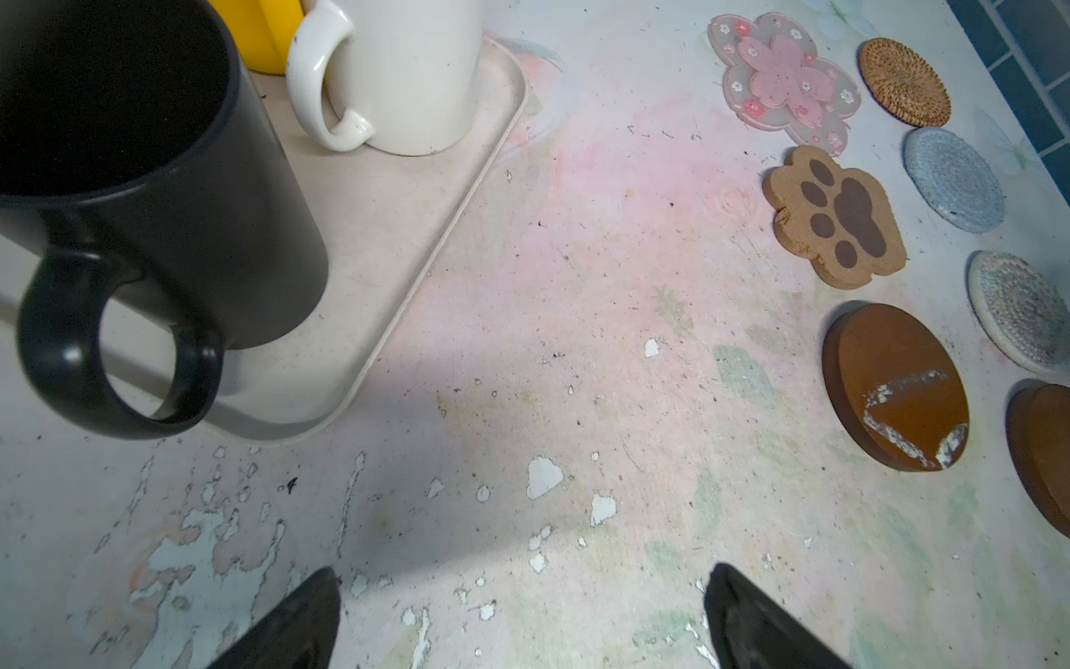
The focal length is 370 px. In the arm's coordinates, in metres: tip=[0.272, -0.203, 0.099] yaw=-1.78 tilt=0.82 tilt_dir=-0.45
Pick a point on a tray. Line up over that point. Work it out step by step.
Tray: at (393, 221)
Going straight down, the gripper lands at: (474, 531)
Offset right in the picture ≈ -0.052 m
Offset up in the picture ≈ 0.149 m
Picture right, in the arm's axes = (cos(yaw), sin(yaw)) = (cos(-1.78), sin(-1.78)) = (-0.208, -0.978)
Picture up, in the arm's axes = (-sin(yaw), cos(yaw)) = (0.978, -0.208)
Move = offset right × picture right + offset up × picture up = -0.052 × (-0.208, -0.978) + 0.149 × (0.978, -0.208) = (0.157, 0.020) m
Goal = tip + move = (0.272, -0.203) + (0.157, 0.020) = (0.429, -0.183) m
Length of the move = √(0.157² + 0.020²) = 0.158 m
Lined up before the move (within 0.02 m)? 0.158 ≥ 0.02, so no
